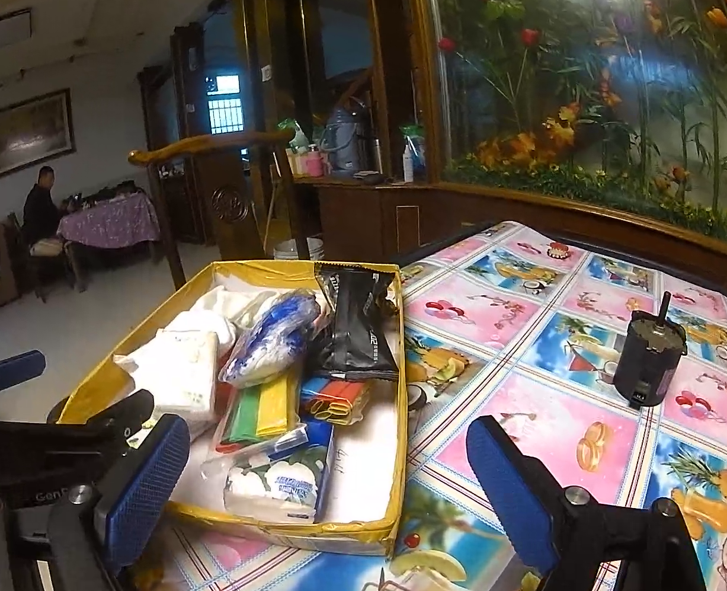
Question: Point to a blue-and-white bag, then give the depth in inches.
Answer: (268, 337), 8.4 inches

Question: Is the spot at pixel (317, 466) less than 20 inches out from the lens? (yes/no)
Answer: Yes

Question: How far is the spot at pixel (255, 554) from me, looking through this camera?
Answer: 6.1 inches

Question: is the camera less than 6 inches away from the fruit-print tablecloth at pixel (540, 320)
(yes/no)
Answer: No

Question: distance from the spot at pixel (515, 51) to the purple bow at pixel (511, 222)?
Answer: I don't see a purple bow.

Question: Point to the black pouch.
Answer: (356, 326)

